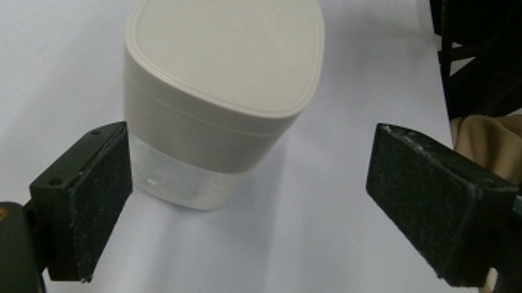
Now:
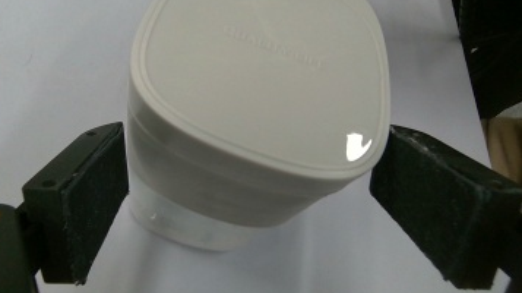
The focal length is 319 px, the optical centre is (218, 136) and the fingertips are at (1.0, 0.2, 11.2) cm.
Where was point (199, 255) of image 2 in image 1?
[188, 215]
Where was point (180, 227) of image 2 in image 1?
[171, 182]
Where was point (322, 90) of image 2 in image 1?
[268, 57]
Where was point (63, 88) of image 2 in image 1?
[72, 73]
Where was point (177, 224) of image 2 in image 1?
[168, 180]
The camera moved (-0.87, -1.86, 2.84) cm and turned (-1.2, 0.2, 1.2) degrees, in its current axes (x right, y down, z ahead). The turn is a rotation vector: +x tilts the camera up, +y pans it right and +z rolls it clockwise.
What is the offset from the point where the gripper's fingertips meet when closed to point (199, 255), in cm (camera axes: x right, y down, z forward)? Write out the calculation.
Match in image 1: (188, 215)
Lens distortion: small
Without the rotation = (188, 215) rotated by (1.2, -0.2, -1.2) degrees = (189, 209)
Parallax in y = 209 − 255 = -46 px
Pixels from centre = 209 − 136 = 73 px
Depth = (focal length × move down − pixels from centre × move ahead) ÷ parallax = (319 × (-1.86) − 73 × 2.84) ÷ (-46) = (-593.34 − 207.32) ÷ (-46) = -800.66 ÷ (-46) = 17.4 cm
Right of the camera = (x − centre x) × depth ÷ focal length = (199 − 218) × 17.4 ÷ 319 = -1.0 cm
Down from the camera = (y − centre y) × depth ÷ focal length = (255 − 136) × 17.4 ÷ 319 = 6.5 cm
From the fingertips = (right, down, depth) − fingertips = (-1.0, 6.5, 17.4) − (1.0, 0.2, 11.2) = (-2.0, 6.3, 6.2) cm
Between the fingers? no
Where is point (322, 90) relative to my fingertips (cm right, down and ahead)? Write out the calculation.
Match in image 1: (268, 57)
Lens distortion: small
Without the rotation = (268, 57) rotated by (1.2, -0.2, -1.2) degrees = (265, 49)
Parallax in x = 265 − 322 = -57 px
Pixels from centre = 265 − 218 = 47 px
Depth = (focal length × move right − pixels from centre × move ahead) ÷ parallax = (319 × (-0.87) − 47 × 2.84) ÷ (-57) = (-277.53 − 133.48) ÷ (-57) = -411.01 ÷ (-57) = 7.2 cm
Right of the camera = (x − centre x) × depth ÷ focal length = (322 − 218) × 7.2 ÷ 319 = 2.3 cm
Down from the camera = (y − centre y) × depth ÷ focal length = (90 − 136) × 7.2 ÷ 319 = -1.0 cm
From the fingertips = (right, down, depth) − fingertips = (2.3, -1.0, 7.2) − (1.0, 0.2, 11.2) = (1.3, -1.2, -4.0) cm
Between the fingers? no
